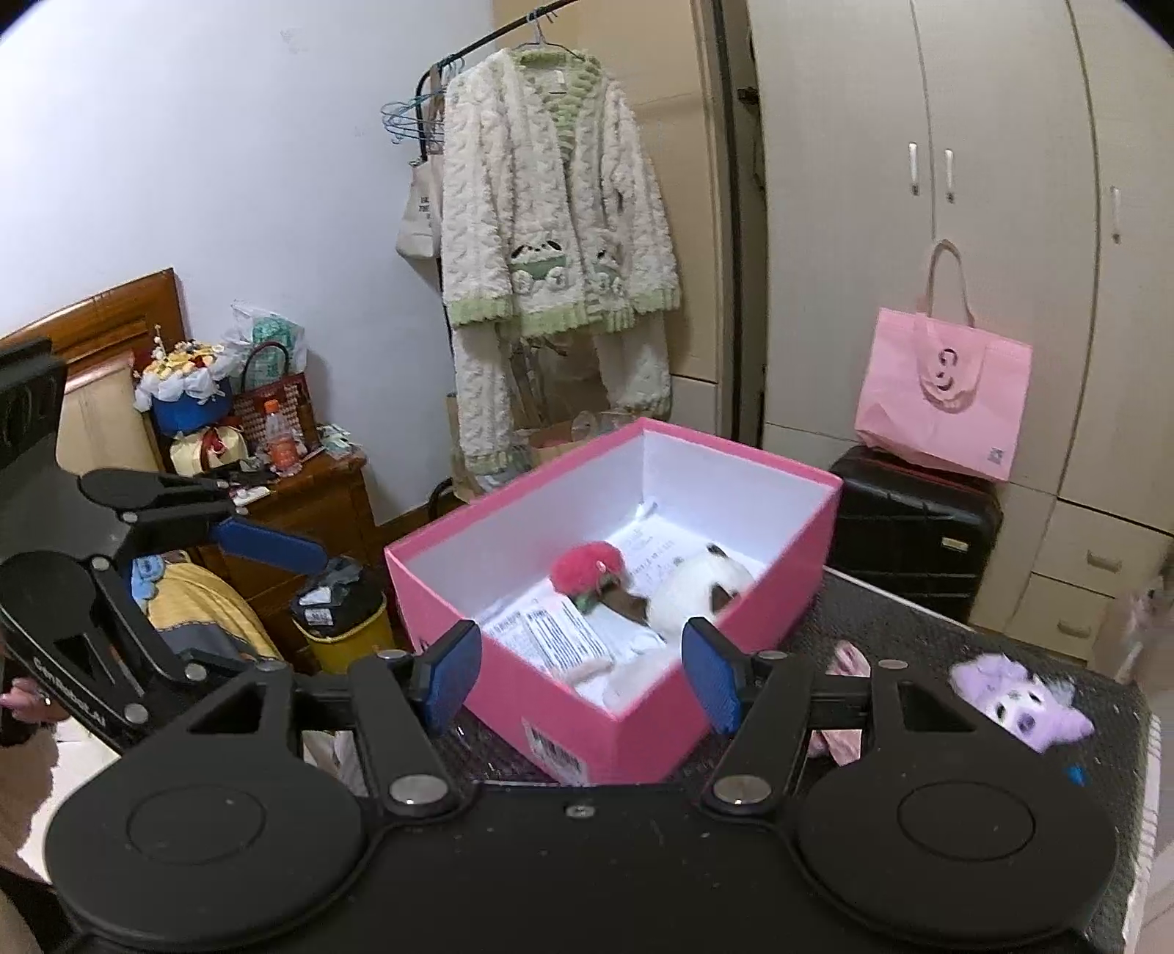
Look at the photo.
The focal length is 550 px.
Suppose the picture is mirrored top-to-bottom. Is the red pompom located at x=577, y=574 then to the left or right of the purple plush?

Left

At a constant speed, which of the purple plush or the red pompom would the camera reach sooner if heading straight for it?

The purple plush

Sliding the purple plush toward the red pompom? Push it left or right, as the camera sees it?

Left

If the camera may only move in a straight line, which of the purple plush or the red pompom is the shorter trip to bump?

The purple plush

Sweeping sideways from the photo's centre, which direction gets you to the edge without ever passing the black suitcase located at x=915, y=531, right or left?

Left

